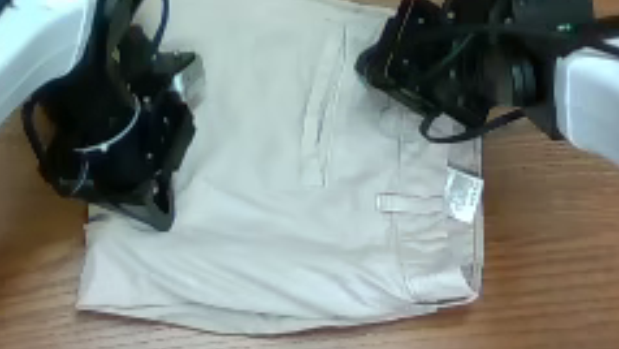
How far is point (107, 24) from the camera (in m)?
0.692
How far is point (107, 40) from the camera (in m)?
0.703
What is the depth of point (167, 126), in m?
0.805
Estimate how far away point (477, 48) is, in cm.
79.5
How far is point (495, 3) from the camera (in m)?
0.765
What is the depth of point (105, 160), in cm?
79.1
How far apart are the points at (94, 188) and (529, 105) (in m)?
0.290
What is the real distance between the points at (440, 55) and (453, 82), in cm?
2.1
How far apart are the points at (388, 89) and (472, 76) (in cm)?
6.8
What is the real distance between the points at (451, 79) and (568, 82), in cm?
16.3
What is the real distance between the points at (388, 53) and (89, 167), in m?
0.223
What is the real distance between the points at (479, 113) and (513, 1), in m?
0.152
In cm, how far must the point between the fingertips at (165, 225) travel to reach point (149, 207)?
5.8
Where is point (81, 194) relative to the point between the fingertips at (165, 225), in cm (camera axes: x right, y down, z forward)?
-5.7, -2.9, -6.2
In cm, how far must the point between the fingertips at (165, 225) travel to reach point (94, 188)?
9.3
